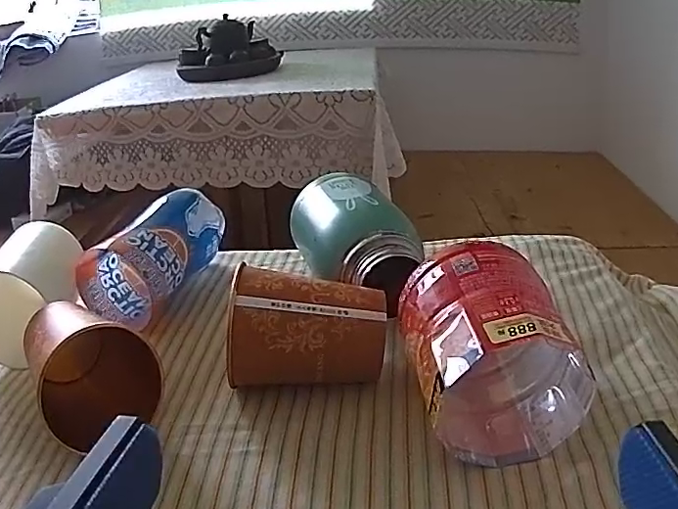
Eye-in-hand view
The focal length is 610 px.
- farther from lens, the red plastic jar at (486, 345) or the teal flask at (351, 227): teal flask
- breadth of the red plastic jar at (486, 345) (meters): 0.074
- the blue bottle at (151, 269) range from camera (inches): 15.1
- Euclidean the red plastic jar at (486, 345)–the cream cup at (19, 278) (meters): 0.282
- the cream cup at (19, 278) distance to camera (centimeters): 32.6
